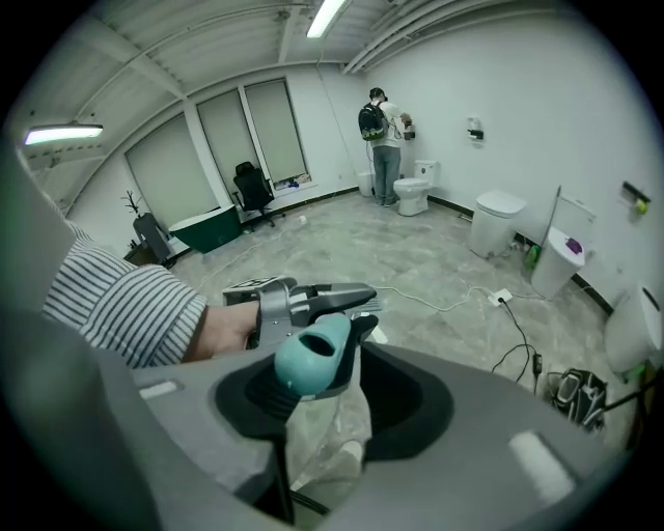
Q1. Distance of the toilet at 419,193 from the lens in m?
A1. 1.77

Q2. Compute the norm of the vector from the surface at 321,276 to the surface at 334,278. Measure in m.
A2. 0.13

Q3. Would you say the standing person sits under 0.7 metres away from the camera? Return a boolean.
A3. False

